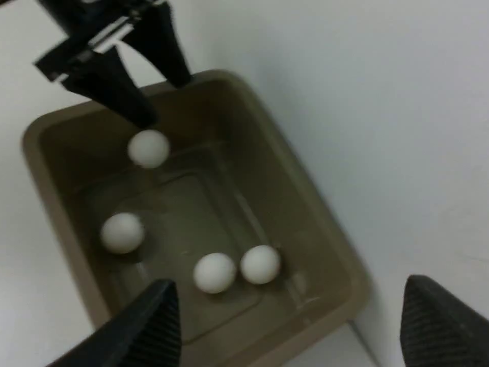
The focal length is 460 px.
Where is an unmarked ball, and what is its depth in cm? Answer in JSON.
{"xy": [123, 231], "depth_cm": 46.6}
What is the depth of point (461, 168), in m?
0.330
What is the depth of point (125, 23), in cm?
38.3
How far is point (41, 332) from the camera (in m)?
0.438
